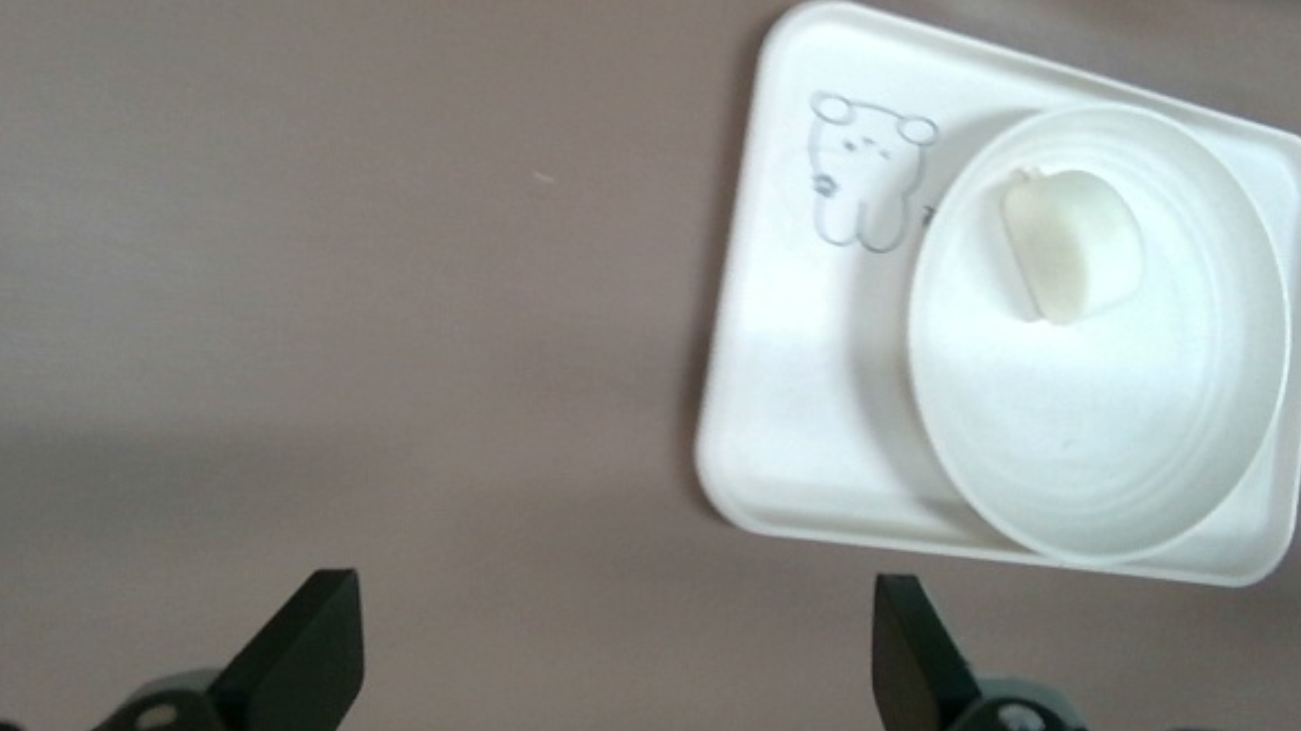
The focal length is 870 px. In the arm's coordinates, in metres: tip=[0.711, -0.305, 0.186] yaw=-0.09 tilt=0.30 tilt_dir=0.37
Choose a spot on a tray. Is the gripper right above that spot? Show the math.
Tray: pixel (815, 454)
Going straight down, the gripper lands at: (524, 477)
Gap right in the image: about 0.123 m
Gap up in the image: about 0.002 m
Image right, in the arm's axes = (cos(yaw), sin(yaw)) = (cos(-0.09), sin(-0.09)) = (0.996, -0.090)
Image up, in the arm's axes = (-sin(yaw), cos(yaw)) = (0.090, 0.996)
Move = gap right * image right + gap up * image up = 0.123 * (0.996, -0.090) + 0.002 * (0.090, 0.996) = (0.123, -0.009) m
New position = tip + move = (0.711, -0.305) + (0.123, -0.009) = (0.834, -0.314) m
Distance to move = sqrt(0.123^2 + (-0.009)^2) = 0.123 m
Lined up (within 0.02 m)? 0.123 >= 0.02, so no
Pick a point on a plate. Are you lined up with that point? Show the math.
Plate: pixel (1095, 433)
Going straight down, the gripper lands at: (524, 477)
Gap right in the image: about 0.268 m
Gap up in the image: about 0.004 m
Image right, in the arm's axes = (cos(yaw), sin(yaw)) = (cos(-0.09), sin(-0.09)) = (0.996, -0.090)
Image up, in the arm's axes = (-sin(yaw), cos(yaw)) = (0.090, 0.996)
Move = gap right * image right + gap up * image up = 0.268 * (0.996, -0.090) + 0.004 * (0.090, 0.996) = (0.267, -0.020) m
New position = tip + move = (0.711, -0.305) + (0.267, -0.020) = (0.978, -0.325) m
Distance to move = sqrt(0.267^2 + (-0.020)^2) = 0.268 m
Lined up (within 0.02 m)? 0.268 >= 0.02, so no
